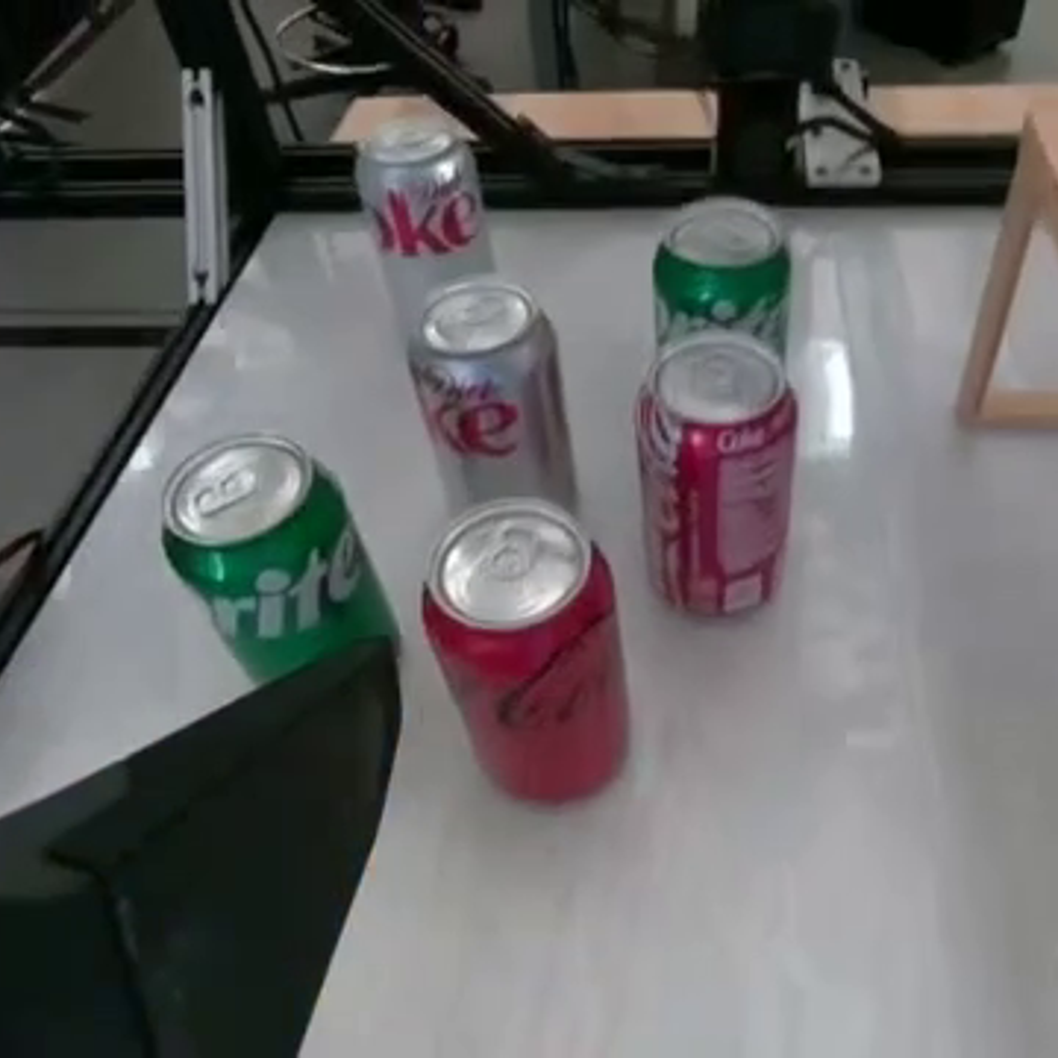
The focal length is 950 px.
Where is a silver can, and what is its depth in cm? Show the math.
Pixel: (486, 351)
Opposite edges: (422, 409), (561, 389)
Apparent span = sqrt((561 - 422)^2 + (409 - 389)^2) = 140 px
Actual span ≈ 6.1 cm
Depth = focal length * actual span / apparent span = 950 * 6.1 / 140 = 41.4 cm
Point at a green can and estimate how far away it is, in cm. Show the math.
Pixel: (263, 548)
Opposite edges: (189, 587), (352, 520)
Apparent span = sqrt((352 - 189)^2 + (587 - 520)^2) = 176 px
Actual span ≈ 6.1 cm
Depth = focal length * actual span / apparent span = 950 * 6.1 / 176 = 32.9 cm
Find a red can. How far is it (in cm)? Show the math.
Pixel: (518, 589)
Opposite edges: (437, 662), (618, 639)
Apparent span = sqrt((618 - 437)^2 + (662 - 639)^2) = 182 px
Actual span ≈ 6.1 cm
Depth = focal length * actual span / apparent span = 950 * 6.1 / 182 = 31.8 cm
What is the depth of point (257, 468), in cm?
34.8
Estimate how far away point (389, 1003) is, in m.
0.343
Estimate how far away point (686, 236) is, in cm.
44.0
